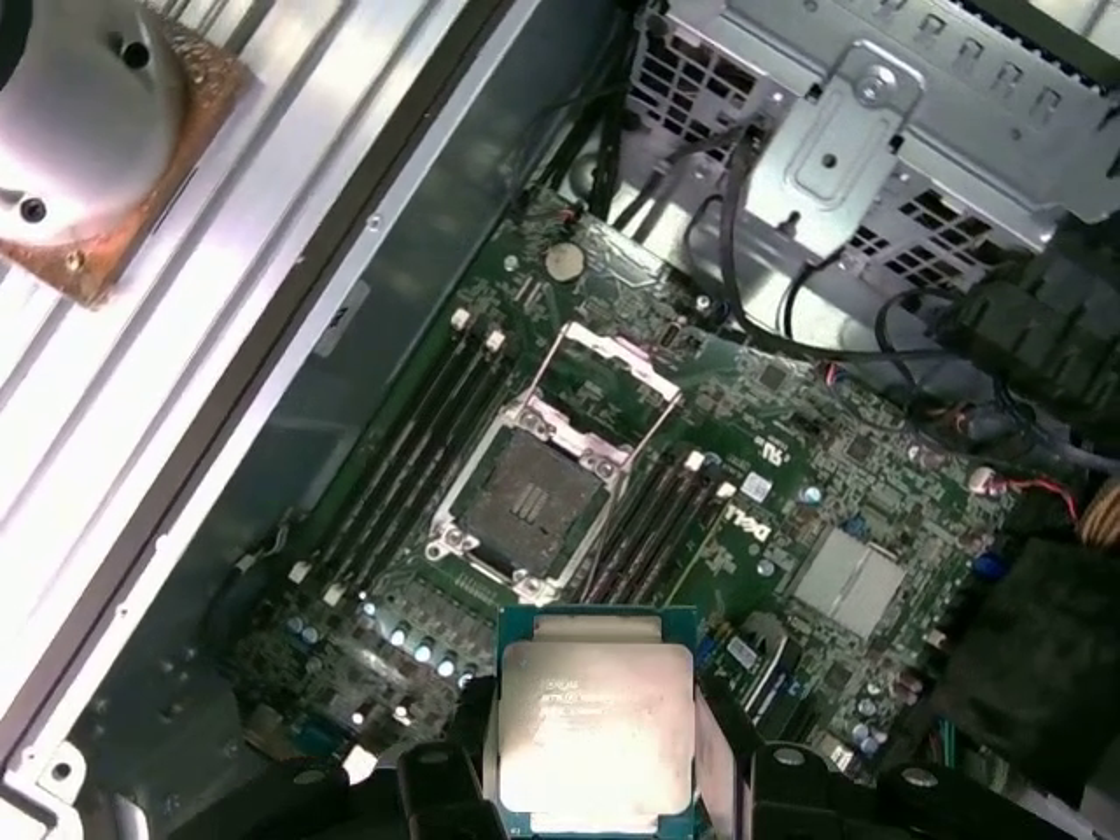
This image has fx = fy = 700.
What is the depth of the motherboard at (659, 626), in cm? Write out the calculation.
True size ~ 30.7 cm
Edges: (359, 440), (875, 760)
Apparent size = sqrt((875 - 359)**2 + (760 - 440)**2) = 607 px
Distance from the camera = focal length * true size / apparent size = 700 * 30.7 / 607 = 35.4 cm
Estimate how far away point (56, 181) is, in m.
0.332
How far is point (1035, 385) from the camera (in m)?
0.297
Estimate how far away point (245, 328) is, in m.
0.379
